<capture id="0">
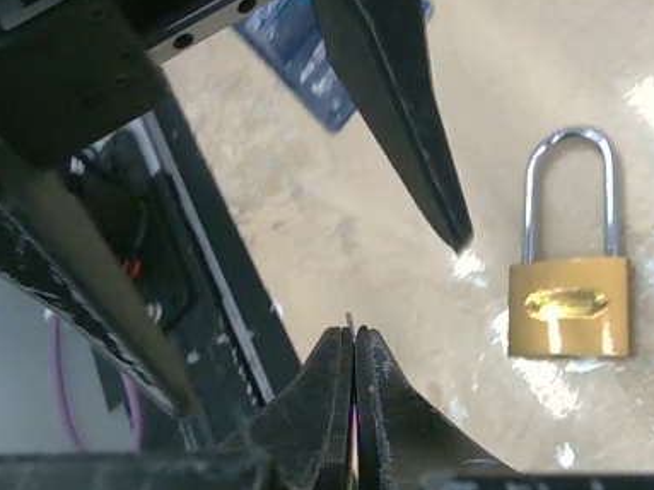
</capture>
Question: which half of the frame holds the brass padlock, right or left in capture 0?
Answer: right

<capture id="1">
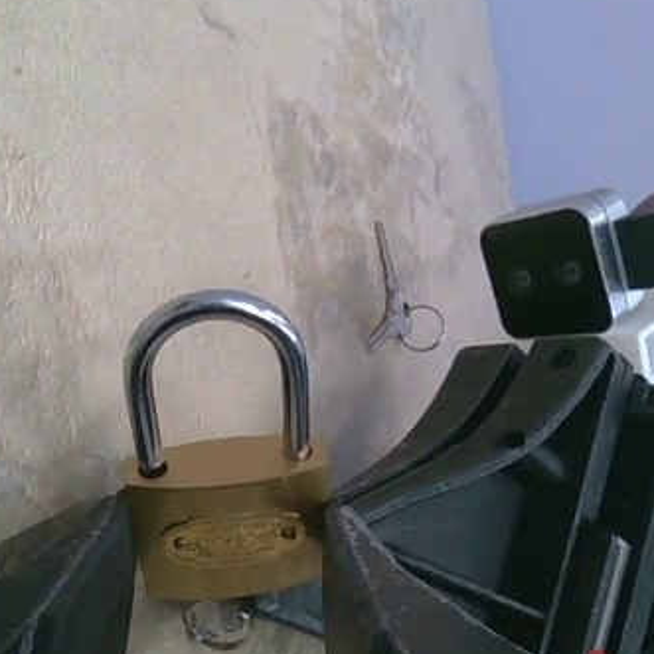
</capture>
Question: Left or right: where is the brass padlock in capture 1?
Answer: left

